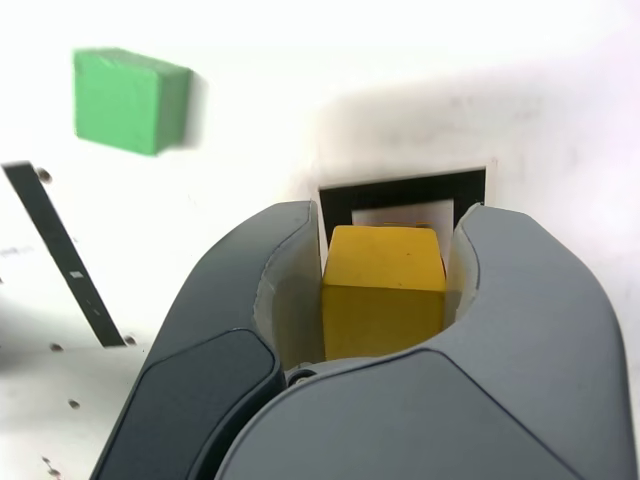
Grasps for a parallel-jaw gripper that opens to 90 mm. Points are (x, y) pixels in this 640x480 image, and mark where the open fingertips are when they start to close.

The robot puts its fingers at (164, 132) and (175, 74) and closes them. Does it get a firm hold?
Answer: No

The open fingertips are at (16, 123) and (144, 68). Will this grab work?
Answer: No

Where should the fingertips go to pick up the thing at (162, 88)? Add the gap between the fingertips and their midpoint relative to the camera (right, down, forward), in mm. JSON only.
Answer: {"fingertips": [[71, 30], [208, 156]], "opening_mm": 87, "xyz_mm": [-91, -75, 205]}

